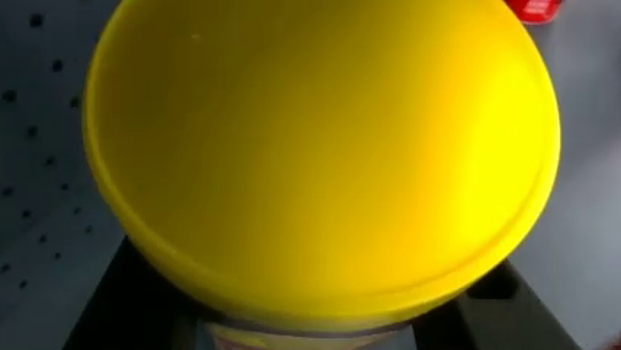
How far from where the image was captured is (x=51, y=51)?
20.4cm

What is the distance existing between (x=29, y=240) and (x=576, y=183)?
371mm

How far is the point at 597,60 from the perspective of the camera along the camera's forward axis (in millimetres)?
445

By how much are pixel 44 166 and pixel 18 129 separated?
0.03 m

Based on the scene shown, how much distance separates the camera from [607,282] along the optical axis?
1.032ft

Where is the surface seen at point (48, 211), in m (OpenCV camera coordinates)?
(-0.156, 0.022, 0.265)

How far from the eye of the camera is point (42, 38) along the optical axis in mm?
198

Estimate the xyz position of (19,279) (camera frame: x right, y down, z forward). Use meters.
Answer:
(-0.180, 0.065, 0.273)

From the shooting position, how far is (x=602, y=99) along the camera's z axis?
415mm

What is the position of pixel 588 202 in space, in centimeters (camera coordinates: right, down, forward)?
(19.2, 1.9, 35.1)

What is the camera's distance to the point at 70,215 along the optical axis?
11.07 inches

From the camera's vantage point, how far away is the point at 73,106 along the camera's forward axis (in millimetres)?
234

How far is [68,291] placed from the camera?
0.29 metres

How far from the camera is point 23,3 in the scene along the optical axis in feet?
0.60
